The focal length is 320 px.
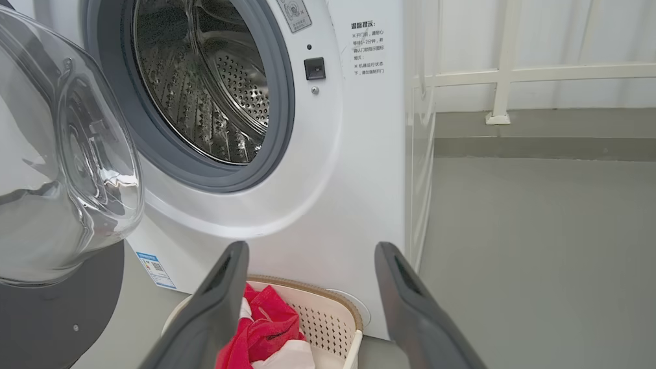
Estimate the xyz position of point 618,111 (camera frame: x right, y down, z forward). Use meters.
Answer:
(1.016, -0.254, 1.203)

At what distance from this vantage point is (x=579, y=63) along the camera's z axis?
115.7 centimetres

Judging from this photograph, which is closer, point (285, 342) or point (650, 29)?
point (285, 342)

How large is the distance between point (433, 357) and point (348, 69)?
1.043ft

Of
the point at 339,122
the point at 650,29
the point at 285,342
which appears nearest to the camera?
the point at 339,122

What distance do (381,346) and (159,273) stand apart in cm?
52.8

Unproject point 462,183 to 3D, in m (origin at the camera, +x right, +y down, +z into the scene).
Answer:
(0.423, 0.001, 1.056)

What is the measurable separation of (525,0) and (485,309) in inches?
40.62

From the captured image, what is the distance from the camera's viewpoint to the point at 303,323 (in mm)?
560

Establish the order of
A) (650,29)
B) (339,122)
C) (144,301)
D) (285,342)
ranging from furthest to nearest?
(650,29)
(144,301)
(285,342)
(339,122)

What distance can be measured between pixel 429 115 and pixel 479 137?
0.621m

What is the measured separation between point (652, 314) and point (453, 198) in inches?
19.82

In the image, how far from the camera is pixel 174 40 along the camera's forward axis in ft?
2.421

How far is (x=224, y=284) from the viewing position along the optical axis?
0.084m

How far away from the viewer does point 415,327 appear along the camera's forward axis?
74 millimetres

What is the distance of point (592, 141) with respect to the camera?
1.050m

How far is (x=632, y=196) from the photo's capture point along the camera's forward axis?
878 mm

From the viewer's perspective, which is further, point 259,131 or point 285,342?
point 259,131

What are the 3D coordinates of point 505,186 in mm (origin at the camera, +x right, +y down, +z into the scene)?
(529, 9, 1006)

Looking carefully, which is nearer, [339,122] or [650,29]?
[339,122]

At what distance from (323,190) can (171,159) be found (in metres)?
0.294

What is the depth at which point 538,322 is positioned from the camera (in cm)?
57.8

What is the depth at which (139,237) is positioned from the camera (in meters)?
0.653
